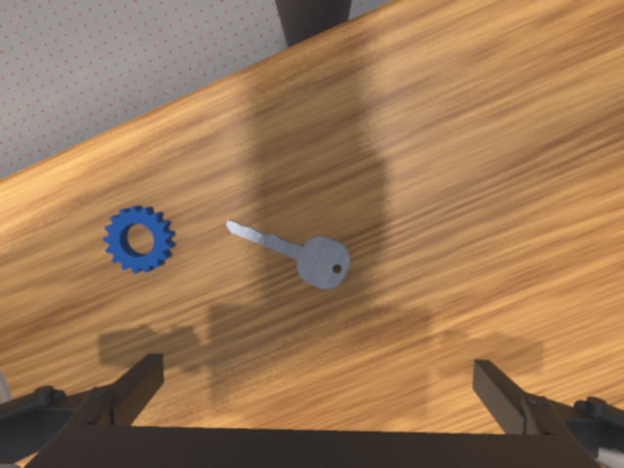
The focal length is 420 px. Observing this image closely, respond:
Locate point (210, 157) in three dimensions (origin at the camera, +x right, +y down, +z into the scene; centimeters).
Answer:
(-4.2, -3.1, 17.4)

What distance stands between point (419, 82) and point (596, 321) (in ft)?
0.411

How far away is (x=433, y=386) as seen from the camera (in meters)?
0.186

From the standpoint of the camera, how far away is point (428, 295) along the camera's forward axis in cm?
18.0

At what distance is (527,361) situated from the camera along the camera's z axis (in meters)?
0.183

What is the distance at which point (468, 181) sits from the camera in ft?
0.567

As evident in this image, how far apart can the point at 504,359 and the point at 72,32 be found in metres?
0.903

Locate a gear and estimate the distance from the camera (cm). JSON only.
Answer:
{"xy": [127, 251], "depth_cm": 17.5}

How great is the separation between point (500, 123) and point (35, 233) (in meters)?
0.198

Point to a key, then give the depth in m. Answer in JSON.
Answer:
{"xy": [307, 255], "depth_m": 0.175}

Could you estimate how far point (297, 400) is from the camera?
188mm

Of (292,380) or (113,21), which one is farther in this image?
(113,21)

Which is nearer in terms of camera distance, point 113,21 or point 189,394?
point 189,394

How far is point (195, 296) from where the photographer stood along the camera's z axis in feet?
0.599

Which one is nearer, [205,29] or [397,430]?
[397,430]

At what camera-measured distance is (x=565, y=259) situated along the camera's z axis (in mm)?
177

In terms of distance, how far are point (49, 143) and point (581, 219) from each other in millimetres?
902

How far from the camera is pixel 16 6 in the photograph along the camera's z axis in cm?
77.8

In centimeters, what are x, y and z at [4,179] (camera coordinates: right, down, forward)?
(-12.9, -2.3, 17.8)
